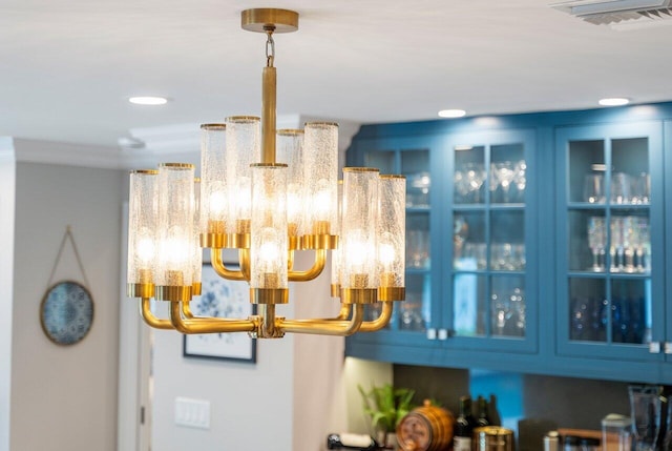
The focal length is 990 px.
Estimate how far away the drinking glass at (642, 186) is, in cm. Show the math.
Opposite edges: (643, 171), (641, 204)
Physical span ≈ 12.6 cm
Apparent span = sqrt((643 - 641)^2 + (204 - 171)^2) = 33 px
Distance = focal length * physical span / apparent span = 990 * 12.6 / 33 = 378.0 cm
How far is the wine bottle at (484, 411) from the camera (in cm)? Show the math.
Opposite edges: (479, 395), (483, 426)
Physical span ≈ 14.4 cm
Apparent span = sqrt((483 - 479)^2 + (426 - 395)^2) = 31 px
Distance = focal length * physical span / apparent span = 990 * 14.4 / 31 = 459.9 cm
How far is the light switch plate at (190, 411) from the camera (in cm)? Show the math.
Opposite edges: (174, 413), (210, 413)
Physical span ≈ 17.4 cm
Apparent span = 210 - 174 = 36 px
Distance = focal length * physical span / apparent span = 990 * 17.4 / 36 = 478.5 cm
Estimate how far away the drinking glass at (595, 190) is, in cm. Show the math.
Opposite edges: (594, 173), (594, 203)
Physical span ≈ 12.2 cm
Apparent span = 203 - 173 = 30 px
Distance = focal length * physical span / apparent span = 990 * 12.2 / 30 = 402.6 cm
